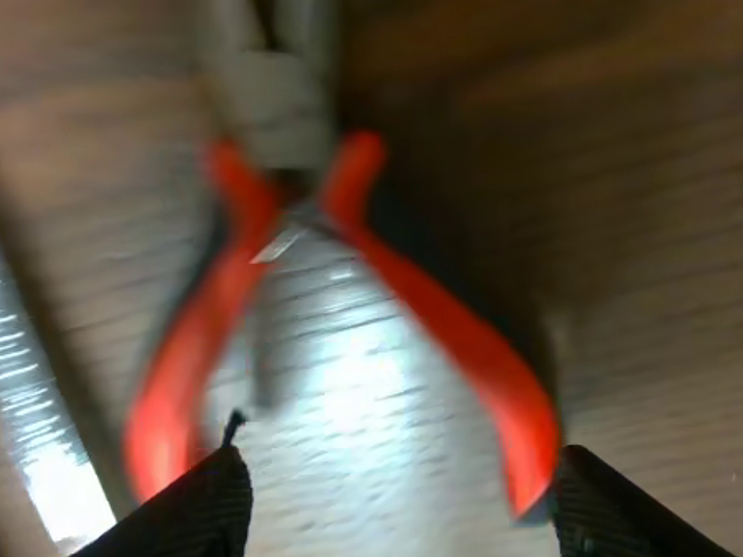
Would the jaws have to travel up or down in the wrist-cam image to be aimed directly at the pliers at (x=443, y=345)? Use a full sentence.
=> From the wrist cam's viewpoint, getting the tool on the pliers at (x=443, y=345) means going up.
